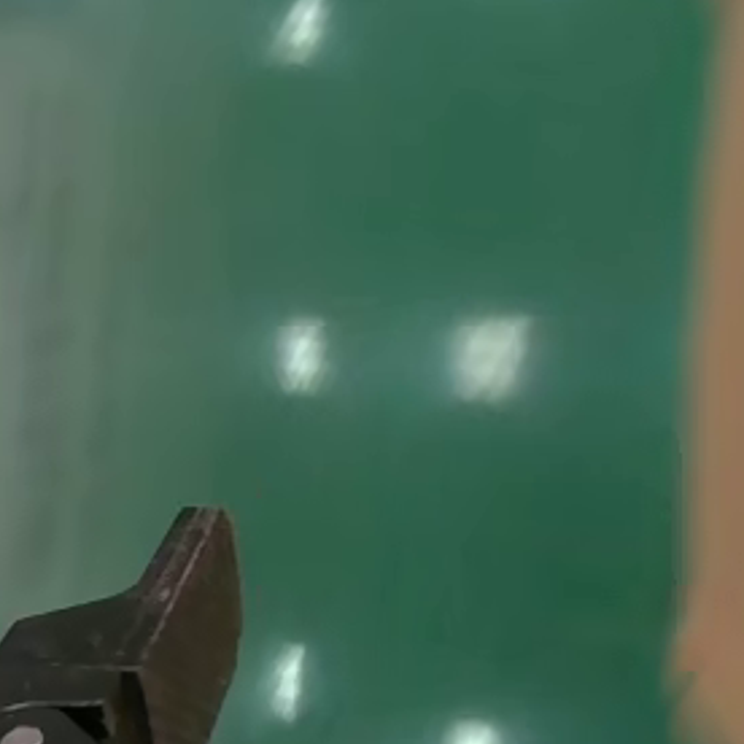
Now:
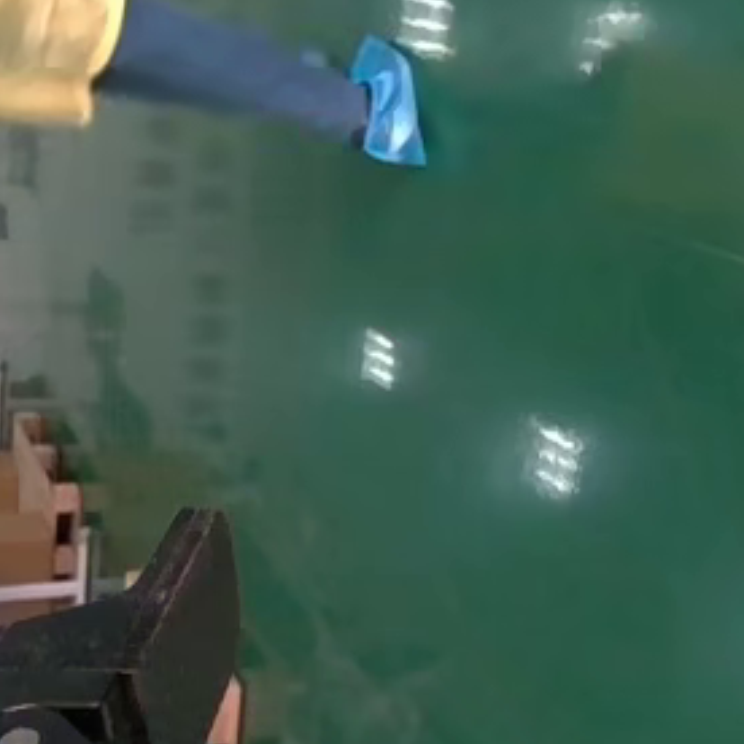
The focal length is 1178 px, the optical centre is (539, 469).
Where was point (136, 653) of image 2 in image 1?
on the gripper
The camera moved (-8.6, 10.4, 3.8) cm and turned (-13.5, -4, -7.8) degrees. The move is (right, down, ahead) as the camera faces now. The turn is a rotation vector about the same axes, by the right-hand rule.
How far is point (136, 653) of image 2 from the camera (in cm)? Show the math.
In image 1: it moves with the camera, so can't triangulate
Depth by eye ≈ 12.1 cm
